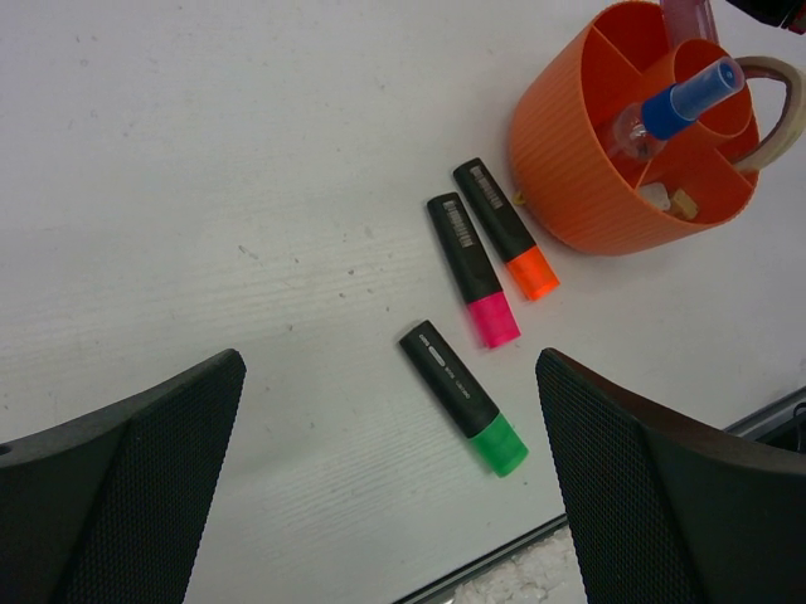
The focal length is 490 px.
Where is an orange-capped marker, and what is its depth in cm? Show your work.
Pixel: (513, 242)
Endpoints: (465, 164), (545, 294)
Size in pixels = sqrt((545 - 465)^2 + (294 - 164)^2) = 153 px
Real size ≈ 10.3 cm
Distance from the camera = focal length * real size / size in pixels = 490 * 10.3 / 153 = 33.0 cm
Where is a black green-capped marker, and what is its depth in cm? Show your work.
Pixel: (462, 397)
Endpoints: (412, 330), (515, 467)
Size in pixels = sqrt((515 - 412)^2 + (467 - 330)^2) = 171 px
Real size ≈ 10.4 cm
Distance from the camera = focal length * real size / size in pixels = 490 * 10.4 / 171 = 29.8 cm
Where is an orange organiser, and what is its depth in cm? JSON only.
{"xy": [620, 62], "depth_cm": 28.7}
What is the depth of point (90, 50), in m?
0.268
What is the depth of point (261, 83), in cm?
30.1
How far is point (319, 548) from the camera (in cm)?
26.2
